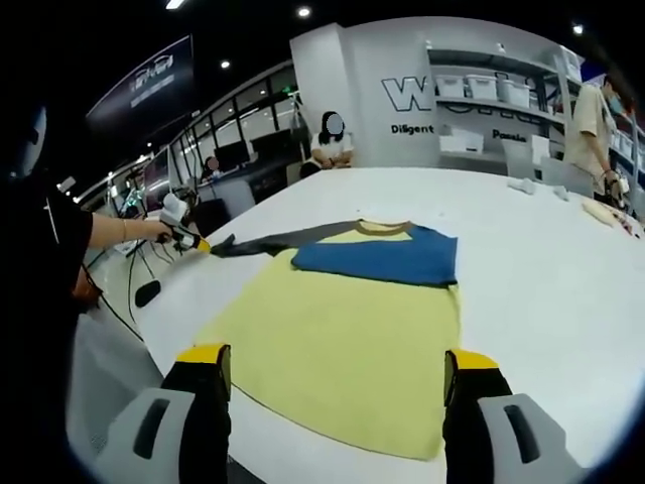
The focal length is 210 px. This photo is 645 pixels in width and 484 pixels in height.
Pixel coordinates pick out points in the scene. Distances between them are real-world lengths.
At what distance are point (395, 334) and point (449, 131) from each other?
2.249 metres

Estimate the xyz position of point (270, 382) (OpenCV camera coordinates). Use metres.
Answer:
(-0.075, 0.153, 0.209)

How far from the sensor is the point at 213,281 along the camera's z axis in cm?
41.3

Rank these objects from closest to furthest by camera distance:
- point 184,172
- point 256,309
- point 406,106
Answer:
point 256,309 → point 406,106 → point 184,172

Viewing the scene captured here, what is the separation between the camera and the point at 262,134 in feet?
11.187

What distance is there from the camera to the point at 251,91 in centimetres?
294.8

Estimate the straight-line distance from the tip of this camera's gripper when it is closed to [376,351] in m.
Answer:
0.123

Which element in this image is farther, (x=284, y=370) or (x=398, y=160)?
(x=398, y=160)

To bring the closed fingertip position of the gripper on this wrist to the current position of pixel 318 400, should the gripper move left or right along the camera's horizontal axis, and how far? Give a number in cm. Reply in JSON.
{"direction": "left", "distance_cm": 2.8}

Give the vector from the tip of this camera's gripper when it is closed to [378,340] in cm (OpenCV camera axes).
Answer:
(4.2, 5.2, 11.3)

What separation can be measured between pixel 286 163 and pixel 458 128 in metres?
1.981

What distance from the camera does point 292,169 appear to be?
2.368 meters

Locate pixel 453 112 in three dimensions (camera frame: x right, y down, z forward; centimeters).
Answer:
(137.5, -162.6, 178.8)

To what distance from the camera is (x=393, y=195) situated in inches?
25.78

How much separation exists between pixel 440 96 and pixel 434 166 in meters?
1.017

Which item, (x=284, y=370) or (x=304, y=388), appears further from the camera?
(x=284, y=370)

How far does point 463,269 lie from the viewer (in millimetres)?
313

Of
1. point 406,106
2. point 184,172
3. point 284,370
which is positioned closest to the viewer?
point 284,370

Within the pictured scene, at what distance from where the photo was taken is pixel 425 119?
6.586ft

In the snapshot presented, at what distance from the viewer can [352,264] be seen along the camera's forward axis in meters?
0.374

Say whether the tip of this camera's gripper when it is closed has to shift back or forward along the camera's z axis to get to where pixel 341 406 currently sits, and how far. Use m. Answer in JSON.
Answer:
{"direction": "forward", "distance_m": 0.049}

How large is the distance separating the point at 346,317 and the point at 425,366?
0.127 m

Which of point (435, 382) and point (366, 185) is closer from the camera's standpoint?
point (435, 382)

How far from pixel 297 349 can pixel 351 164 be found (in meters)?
2.329

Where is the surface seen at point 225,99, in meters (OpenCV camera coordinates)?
(-2.209, -3.105, 3.053)

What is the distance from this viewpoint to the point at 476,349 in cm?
19.3

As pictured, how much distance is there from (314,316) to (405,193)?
0.536 m
